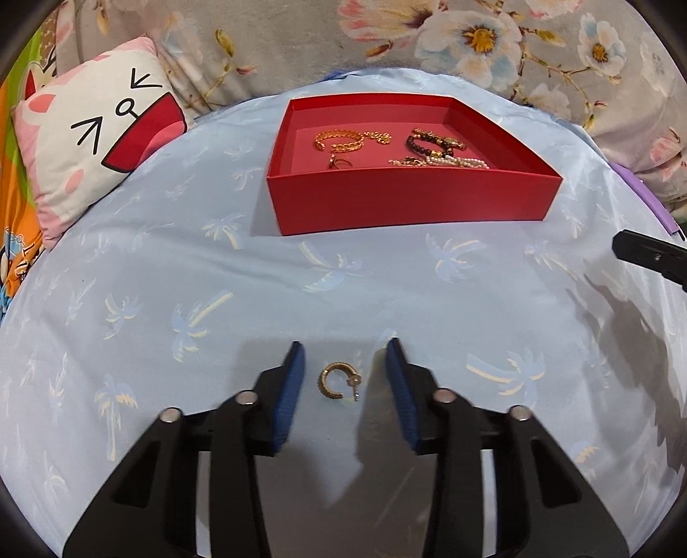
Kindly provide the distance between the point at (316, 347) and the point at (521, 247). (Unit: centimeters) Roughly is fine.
17 cm

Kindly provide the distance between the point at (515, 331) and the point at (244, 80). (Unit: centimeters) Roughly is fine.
59 cm

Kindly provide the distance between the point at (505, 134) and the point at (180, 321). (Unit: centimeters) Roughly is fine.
35 cm

